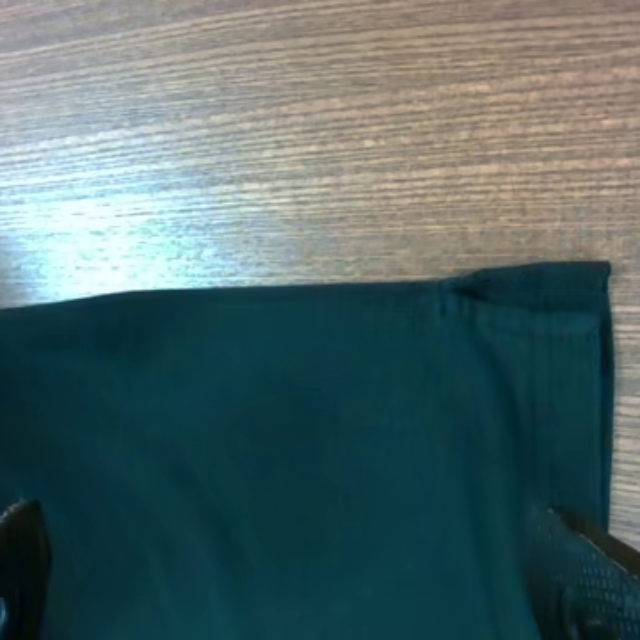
Right now, the fabric at (290, 450) is eleven centimetres from the gripper tips.
